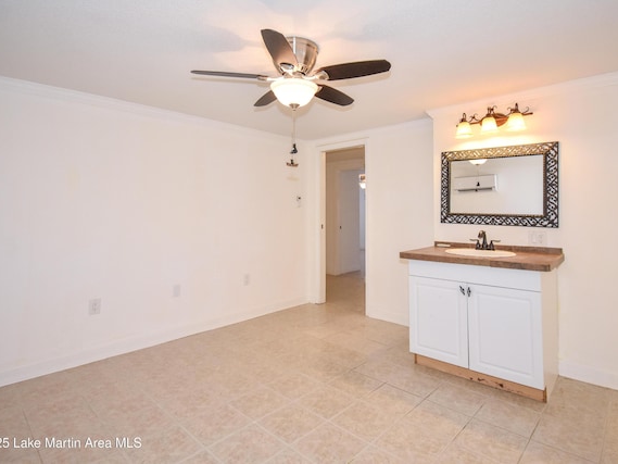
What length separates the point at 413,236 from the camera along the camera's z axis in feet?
11.7

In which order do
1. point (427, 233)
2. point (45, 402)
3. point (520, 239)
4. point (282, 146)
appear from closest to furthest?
point (45, 402) < point (520, 239) < point (427, 233) < point (282, 146)

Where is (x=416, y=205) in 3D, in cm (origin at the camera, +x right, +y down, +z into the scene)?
(117, -28, 353)

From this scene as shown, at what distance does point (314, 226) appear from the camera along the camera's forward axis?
180 inches

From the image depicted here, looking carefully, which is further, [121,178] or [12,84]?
[121,178]

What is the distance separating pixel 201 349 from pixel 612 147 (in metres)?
3.63

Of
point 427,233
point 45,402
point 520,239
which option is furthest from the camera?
point 427,233

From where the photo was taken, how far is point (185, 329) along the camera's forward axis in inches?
133

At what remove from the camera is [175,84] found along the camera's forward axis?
2543mm

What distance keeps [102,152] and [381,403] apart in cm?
296

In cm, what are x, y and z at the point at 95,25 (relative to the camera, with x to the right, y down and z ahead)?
(-113, -109, 176)

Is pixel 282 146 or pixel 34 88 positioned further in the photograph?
pixel 282 146

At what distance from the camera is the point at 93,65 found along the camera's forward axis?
88.2 inches

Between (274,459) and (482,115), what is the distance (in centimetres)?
297

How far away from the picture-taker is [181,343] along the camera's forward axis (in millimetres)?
3177

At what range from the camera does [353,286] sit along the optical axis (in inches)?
224

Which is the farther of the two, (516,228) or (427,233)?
(427,233)

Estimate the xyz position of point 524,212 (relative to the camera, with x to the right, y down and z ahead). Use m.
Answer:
(1.74, -0.16, 2.61)

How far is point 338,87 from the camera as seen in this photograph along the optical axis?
8.24 feet

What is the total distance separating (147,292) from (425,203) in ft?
9.57

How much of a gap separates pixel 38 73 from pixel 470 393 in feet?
12.3

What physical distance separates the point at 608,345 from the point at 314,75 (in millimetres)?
2744

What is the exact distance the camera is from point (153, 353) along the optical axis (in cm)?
296
